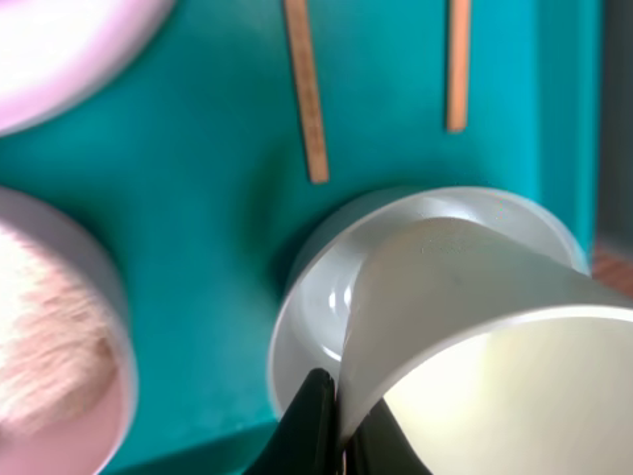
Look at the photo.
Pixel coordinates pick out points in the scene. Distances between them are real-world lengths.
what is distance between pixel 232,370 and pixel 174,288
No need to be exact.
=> approximately 2 inches
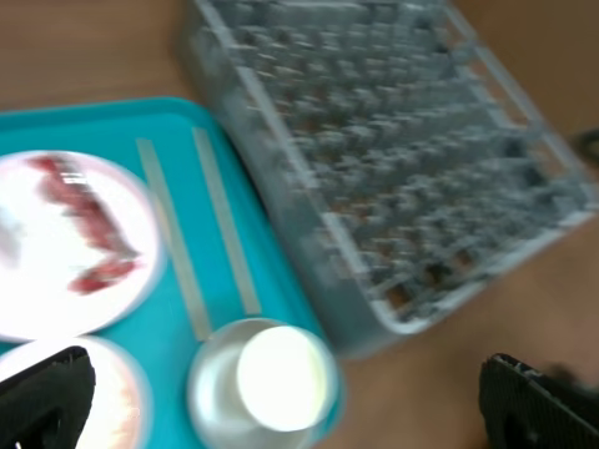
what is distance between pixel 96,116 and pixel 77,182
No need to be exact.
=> approximately 4 inches
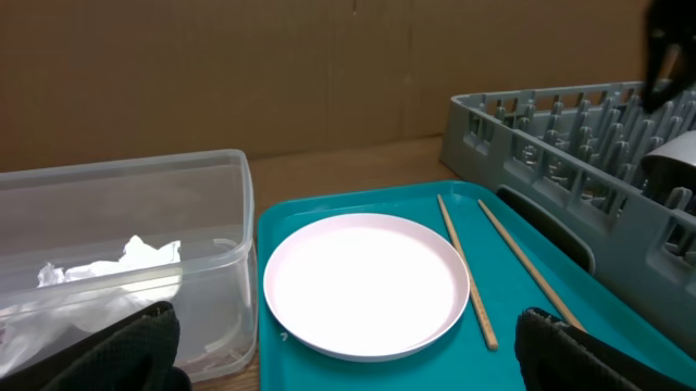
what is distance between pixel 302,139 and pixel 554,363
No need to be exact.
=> approximately 22 inches
